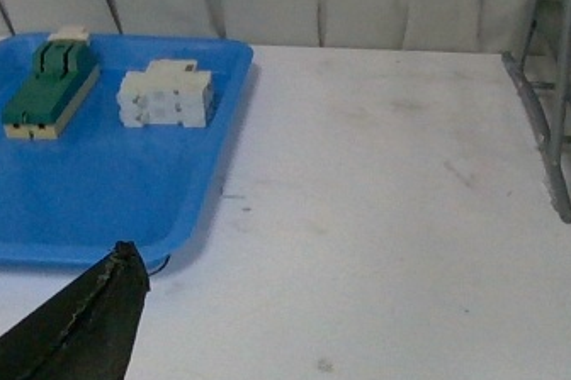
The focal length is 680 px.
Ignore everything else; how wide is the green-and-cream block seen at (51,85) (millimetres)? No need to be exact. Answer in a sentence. To fit around the green-and-cream block seen at (51,85), the fingers should spread 54 mm.
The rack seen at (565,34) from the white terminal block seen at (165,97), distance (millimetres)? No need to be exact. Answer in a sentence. The actual distance between the rack seen at (565,34) and the white terminal block seen at (165,97) is close to 339 mm.
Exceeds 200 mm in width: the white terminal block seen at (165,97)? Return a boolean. false
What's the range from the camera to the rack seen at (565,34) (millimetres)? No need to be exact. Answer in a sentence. Relative to the camera, the rack seen at (565,34) sits at a depth of 525 mm.
